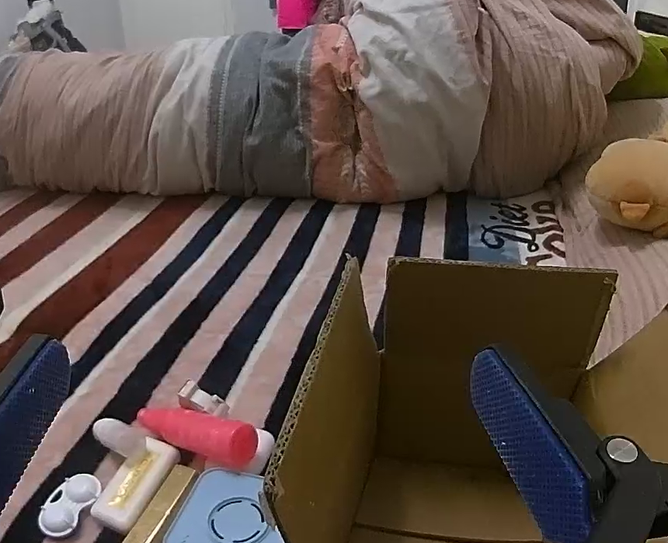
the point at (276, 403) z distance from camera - 40 centimetres.
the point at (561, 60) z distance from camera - 54 centimetres.
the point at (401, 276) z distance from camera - 26 centimetres.
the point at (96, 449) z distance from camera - 34 centimetres.
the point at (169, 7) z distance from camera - 290 centimetres.
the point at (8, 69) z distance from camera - 65 centimetres.
